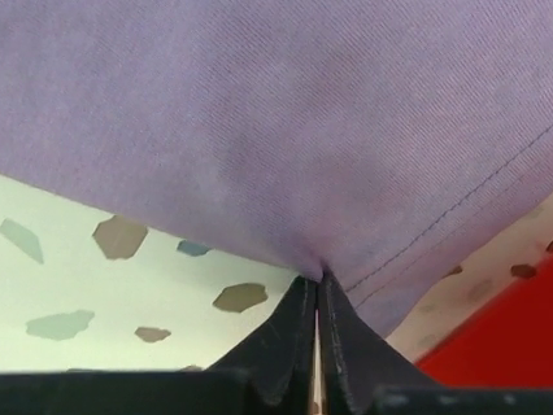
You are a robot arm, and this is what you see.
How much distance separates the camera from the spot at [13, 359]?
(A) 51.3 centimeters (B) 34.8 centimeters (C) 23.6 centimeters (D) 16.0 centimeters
(D) 16.0 centimeters
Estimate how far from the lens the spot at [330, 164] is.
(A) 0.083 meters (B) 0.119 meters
(B) 0.119 meters
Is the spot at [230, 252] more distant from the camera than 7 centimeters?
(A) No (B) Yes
(B) Yes
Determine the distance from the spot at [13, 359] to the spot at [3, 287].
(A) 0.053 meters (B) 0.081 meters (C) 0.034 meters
(C) 0.034 meters
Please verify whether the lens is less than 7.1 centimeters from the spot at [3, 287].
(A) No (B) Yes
(A) No
